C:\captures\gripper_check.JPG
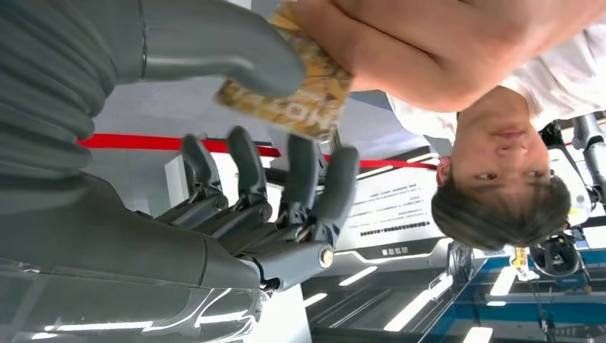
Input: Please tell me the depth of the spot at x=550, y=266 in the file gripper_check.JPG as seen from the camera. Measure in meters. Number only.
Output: 1.65
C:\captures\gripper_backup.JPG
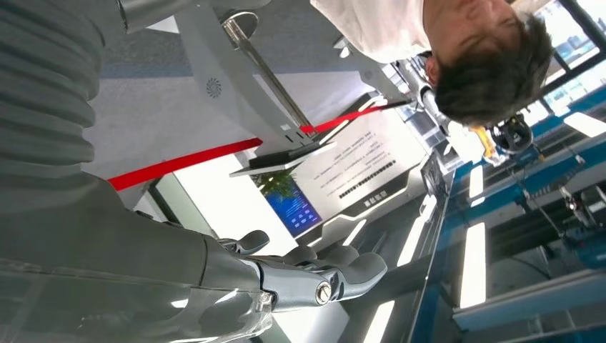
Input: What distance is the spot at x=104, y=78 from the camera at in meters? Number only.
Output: 1.79
